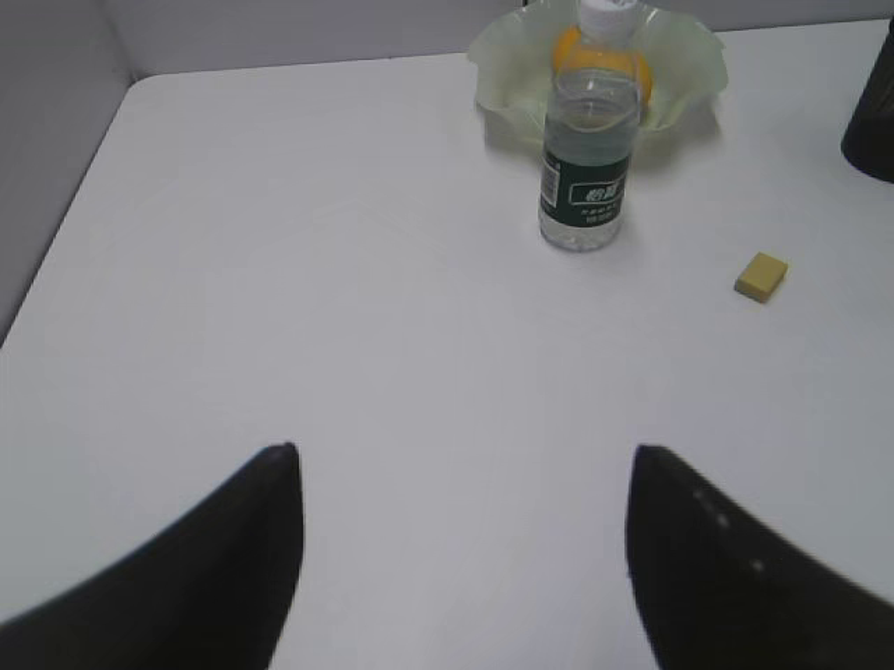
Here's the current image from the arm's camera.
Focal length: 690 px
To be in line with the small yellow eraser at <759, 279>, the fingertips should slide 8 inches right.
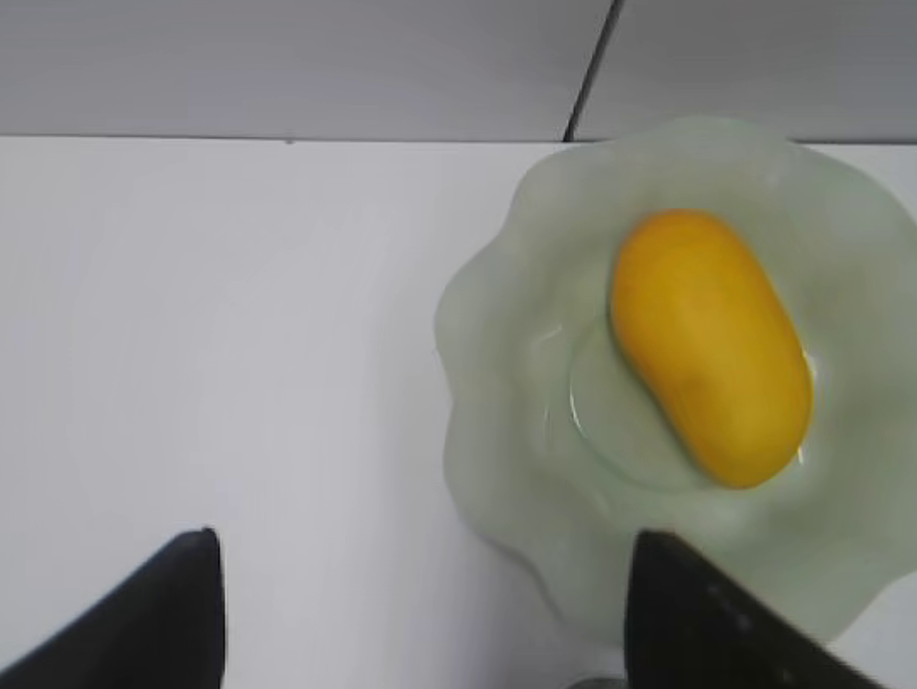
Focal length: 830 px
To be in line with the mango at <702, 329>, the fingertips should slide 5 inches right.
